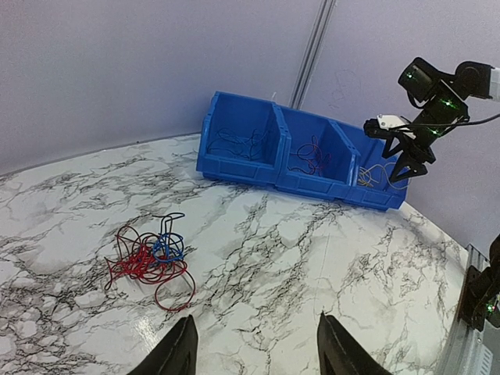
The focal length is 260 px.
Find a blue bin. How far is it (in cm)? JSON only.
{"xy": [244, 136], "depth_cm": 67.7}
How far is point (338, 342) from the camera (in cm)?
6.9
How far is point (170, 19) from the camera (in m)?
0.453
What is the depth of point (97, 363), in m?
0.202
